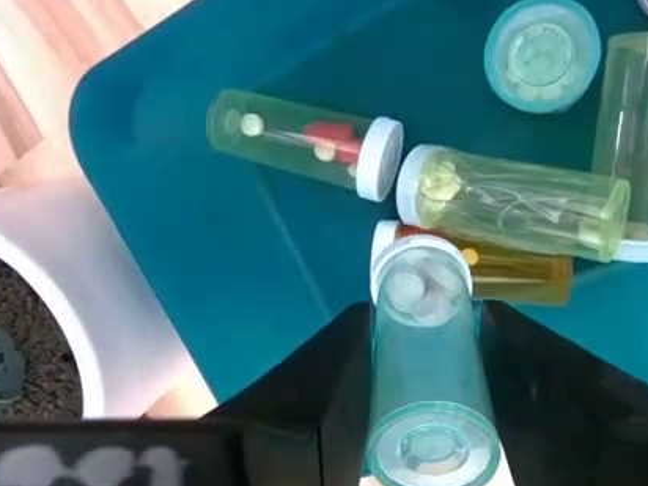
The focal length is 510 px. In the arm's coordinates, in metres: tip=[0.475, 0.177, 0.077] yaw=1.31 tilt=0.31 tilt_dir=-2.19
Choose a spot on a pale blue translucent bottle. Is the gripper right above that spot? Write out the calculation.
Pale blue translucent bottle: pixel (433, 436)
Spot straight below the gripper: (433, 325)
Gap right in the image ≈ 0.006 m
Gap up in the image ≈ -0.006 m
Image right, in the arm's axes = (cos(yaw), sin(yaw)) = (cos(1.31), sin(1.31)) = (0.258, 0.966)
Image up, in the arm's axes = (-sin(yaw), cos(yaw)) = (-0.966, 0.258)
Move = gap right * image right + gap up * image up = 0.006 * (0.258, 0.966) + (-0.006) * (-0.966, 0.258) = (0.007, 0.004) m
Goal = tip + move = (0.475, 0.177) + (0.007, 0.004) = (0.482, 0.181) m
Distance to move = sqrt(0.007^2 + 0.004^2) = 0.008 m
Lined up (within 0.02 m)? 0.008 < 0.02, so yes
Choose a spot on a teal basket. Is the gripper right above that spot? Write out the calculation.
Teal basket: pixel (342, 29)
Spot straight below the gripper: (433, 325)
Gap right in the image ≈ -0.045 m
Gap up in the image ≈ 0.070 m
Image right, in the arm's axes = (cos(yaw), sin(yaw)) = (cos(1.31), sin(1.31)) = (0.258, 0.966)
Image up, in the arm's axes = (-sin(yaw), cos(yaw)) = (-0.966, 0.258)
Move = gap right * image right + gap up * image up = -0.045 * (0.258, 0.966) + 0.070 * (-0.966, 0.258) = (-0.079, -0.025) m
Goal = tip + move = (0.475, 0.177) + (-0.079, -0.025) = (0.396, 0.152) m
Distance to move = sqrt((-0.079)^2 + (-0.025)^2) = 0.083 m
Lined up (within 0.02 m)? 0.083 >= 0.02, so no
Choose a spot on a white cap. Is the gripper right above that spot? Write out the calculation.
White cap: pixel (379, 154)
Spot straight below the gripper: (433, 325)
Gap right in the image ≈ -0.027 m
Gap up in the image ≈ 0.031 m
Image right, in the arm's axes = (cos(yaw), sin(yaw)) = (cos(1.31), sin(1.31)) = (0.258, 0.966)
Image up, in the arm's axes = (-sin(yaw), cos(yaw)) = (-0.966, 0.258)
Move = gap right * image right + gap up * image up = -0.027 * (0.258, 0.966) + 0.031 * (-0.966, 0.258) = (-0.037, -0.018) m
Goal = tip + move = (0.475, 0.177) + (-0.037, -0.018) = (0.438, 0.159) m
Distance to move = sqrt((-0.037)^2 + (-0.018)^2) = 0.041 m
Lined up (within 0.02 m)? 0.041 >= 0.02, so no
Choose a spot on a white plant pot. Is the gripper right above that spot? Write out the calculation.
White plant pot: pixel (41, 225)
Spot straight below the gripper: (433, 325)
Gap right in the image ≈ -0.119 m
Gap up in the image ≈ 0.013 m
Image right, in the arm's axes = (cos(yaw), sin(yaw)) = (cos(1.31), sin(1.31)) = (0.258, 0.966)
Image up, in the arm's axes = (-sin(yaw), cos(yaw)) = (-0.966, 0.258)
Move = gap right * image right + gap up * image up = -0.119 * (0.258, 0.966) + 0.013 * (-0.966, 0.258) = (-0.043, -0.112) m
Goal = tip + move = (0.475, 0.177) + (-0.043, -0.112) = (0.432, 0.065) m
Distance to move = sqrt((-0.043)^2 + (-0.112)^2) = 0.120 m
Lined up (within 0.02 m)? 0.120 >= 0.02, so no
